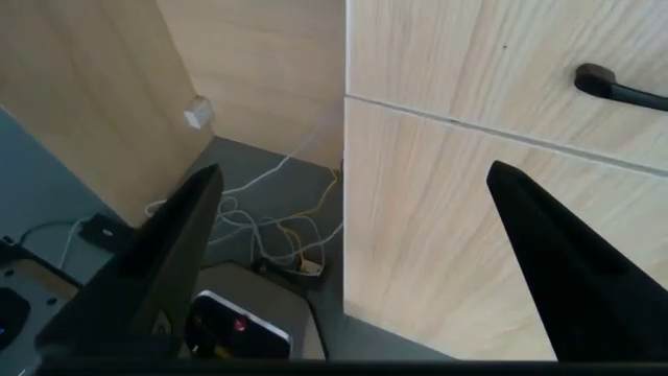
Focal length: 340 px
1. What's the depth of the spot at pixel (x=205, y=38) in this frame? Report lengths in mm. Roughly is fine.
~915 millimeters
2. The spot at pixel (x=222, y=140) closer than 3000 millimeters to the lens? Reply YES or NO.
YES
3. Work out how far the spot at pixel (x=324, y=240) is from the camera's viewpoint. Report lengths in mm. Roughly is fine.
~1082 millimeters
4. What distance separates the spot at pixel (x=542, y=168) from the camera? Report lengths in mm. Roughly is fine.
~333 millimeters
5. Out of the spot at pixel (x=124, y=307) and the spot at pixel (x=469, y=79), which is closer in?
The spot at pixel (x=124, y=307)
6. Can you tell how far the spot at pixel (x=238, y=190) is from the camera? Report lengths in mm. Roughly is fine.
~1183 millimeters
